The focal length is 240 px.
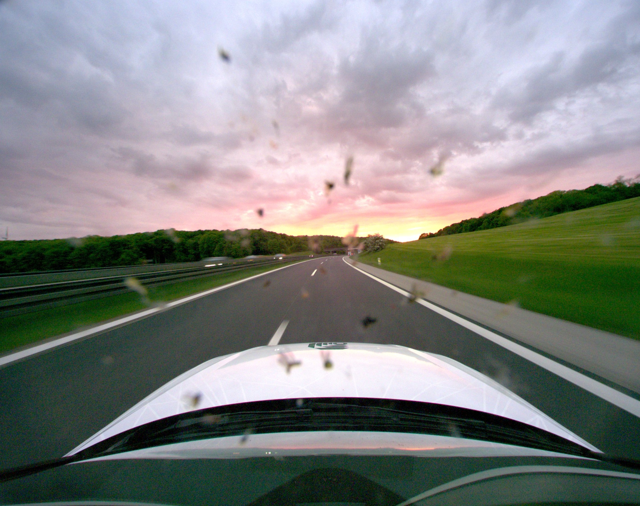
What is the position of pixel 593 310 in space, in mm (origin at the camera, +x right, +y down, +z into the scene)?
(5637, 1225, 5014)

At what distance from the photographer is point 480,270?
12063 mm

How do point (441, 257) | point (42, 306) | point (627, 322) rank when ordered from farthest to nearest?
point (441, 257), point (42, 306), point (627, 322)

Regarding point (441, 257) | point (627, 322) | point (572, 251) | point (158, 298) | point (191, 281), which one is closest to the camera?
point (627, 322)

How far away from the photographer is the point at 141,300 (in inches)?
297

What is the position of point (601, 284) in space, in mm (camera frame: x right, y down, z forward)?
(7691, 909, 6646)

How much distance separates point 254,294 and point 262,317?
3.54m

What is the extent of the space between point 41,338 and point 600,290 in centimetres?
1276

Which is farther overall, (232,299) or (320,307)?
(232,299)

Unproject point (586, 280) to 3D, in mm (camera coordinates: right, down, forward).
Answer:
(7819, 852, 7144)

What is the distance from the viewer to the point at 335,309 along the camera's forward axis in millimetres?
6334

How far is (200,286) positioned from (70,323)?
17.5ft

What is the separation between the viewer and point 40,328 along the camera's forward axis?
4706mm

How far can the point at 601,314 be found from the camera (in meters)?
4.82

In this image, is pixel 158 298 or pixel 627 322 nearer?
pixel 627 322

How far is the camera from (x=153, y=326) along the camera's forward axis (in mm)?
5047

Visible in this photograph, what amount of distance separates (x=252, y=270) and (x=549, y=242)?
25225mm

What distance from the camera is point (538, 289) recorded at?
6883mm

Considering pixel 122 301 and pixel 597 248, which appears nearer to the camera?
pixel 122 301

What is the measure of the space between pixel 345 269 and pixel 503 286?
45.5 ft

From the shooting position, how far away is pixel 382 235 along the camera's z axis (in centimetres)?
5738

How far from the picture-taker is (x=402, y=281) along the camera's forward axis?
39.3 ft

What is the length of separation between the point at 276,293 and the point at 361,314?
14.2 ft
